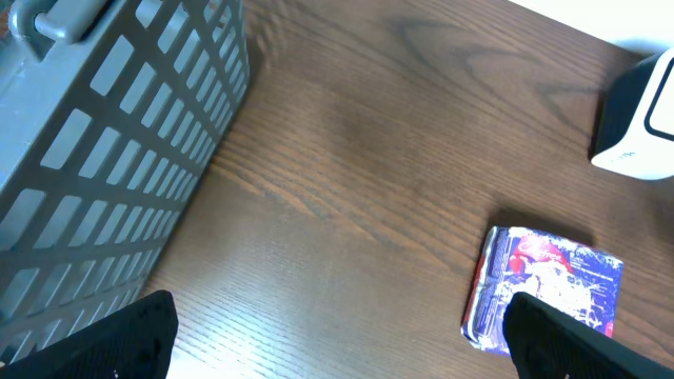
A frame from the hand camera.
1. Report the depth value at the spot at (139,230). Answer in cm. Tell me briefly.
The spot at (139,230) lies at roughly 24.7 centimetres from the camera.
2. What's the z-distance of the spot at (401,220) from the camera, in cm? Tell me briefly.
The range from the camera to the spot at (401,220) is 38.6 centimetres.
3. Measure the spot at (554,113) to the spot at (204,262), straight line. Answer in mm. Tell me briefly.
Going straight from the spot at (554,113) to the spot at (204,262) covers 449 millimetres.
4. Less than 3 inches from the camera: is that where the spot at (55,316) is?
Nope
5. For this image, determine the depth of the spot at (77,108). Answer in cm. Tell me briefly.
The distance between the lens and the spot at (77,108) is 13.7 centimetres.
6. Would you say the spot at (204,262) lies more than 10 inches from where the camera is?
Yep
